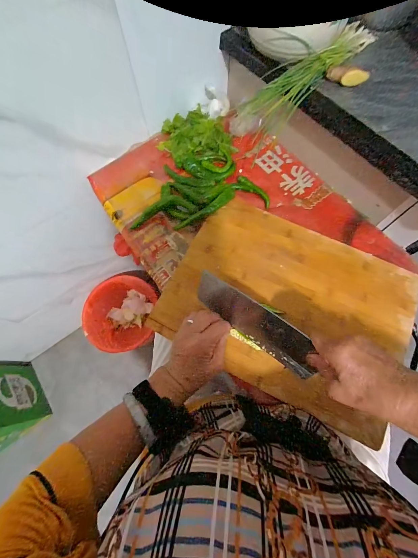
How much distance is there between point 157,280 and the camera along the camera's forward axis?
45.8 cm

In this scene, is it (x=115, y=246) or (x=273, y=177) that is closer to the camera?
(x=273, y=177)

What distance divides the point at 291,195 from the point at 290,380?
36.2cm

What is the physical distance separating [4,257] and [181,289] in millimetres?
552

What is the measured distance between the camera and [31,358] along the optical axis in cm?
95.9

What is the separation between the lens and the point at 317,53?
1.384 feet

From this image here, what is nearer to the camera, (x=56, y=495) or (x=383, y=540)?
(x=383, y=540)

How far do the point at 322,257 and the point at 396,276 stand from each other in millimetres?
129

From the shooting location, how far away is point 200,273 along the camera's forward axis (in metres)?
0.432

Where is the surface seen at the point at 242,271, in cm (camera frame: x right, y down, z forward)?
(6.1, -1.3, 43.6)

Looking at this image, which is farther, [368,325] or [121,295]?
[121,295]

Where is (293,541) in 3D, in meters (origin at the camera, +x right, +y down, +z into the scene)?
(0.060, 0.187, 0.175)

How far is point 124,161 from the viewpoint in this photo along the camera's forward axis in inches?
21.57

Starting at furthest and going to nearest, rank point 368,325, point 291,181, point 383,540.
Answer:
point 291,181
point 368,325
point 383,540

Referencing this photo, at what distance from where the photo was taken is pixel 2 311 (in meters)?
0.734

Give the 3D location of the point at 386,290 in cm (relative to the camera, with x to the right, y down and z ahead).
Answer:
(30.2, 1.9, 41.5)

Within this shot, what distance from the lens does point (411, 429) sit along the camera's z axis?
218 millimetres

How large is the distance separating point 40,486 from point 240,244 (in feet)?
1.328

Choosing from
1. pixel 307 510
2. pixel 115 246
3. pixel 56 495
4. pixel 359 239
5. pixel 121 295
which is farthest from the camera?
pixel 121 295

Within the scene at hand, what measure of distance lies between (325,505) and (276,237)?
363mm

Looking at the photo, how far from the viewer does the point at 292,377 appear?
368 millimetres

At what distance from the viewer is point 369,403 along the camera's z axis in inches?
9.37

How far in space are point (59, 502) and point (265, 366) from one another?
28.7 cm
